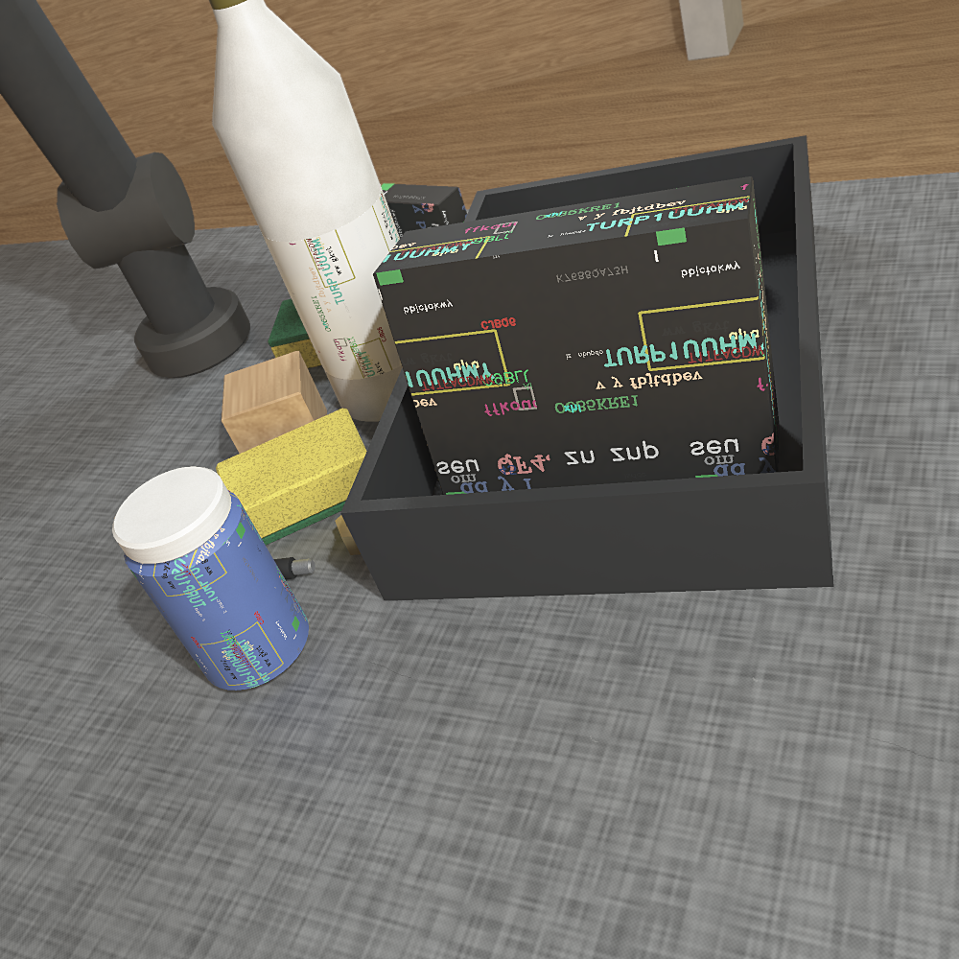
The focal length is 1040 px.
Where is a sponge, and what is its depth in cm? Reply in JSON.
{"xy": [296, 475], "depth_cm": 69.4}
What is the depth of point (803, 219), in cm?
68.3
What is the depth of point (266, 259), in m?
1.052
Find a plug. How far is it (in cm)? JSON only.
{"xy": [294, 567], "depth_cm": 66.3}
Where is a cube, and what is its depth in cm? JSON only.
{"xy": [269, 401], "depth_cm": 72.8}
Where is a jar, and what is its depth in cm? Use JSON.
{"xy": [211, 577], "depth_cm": 54.8}
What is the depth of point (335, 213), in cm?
67.4
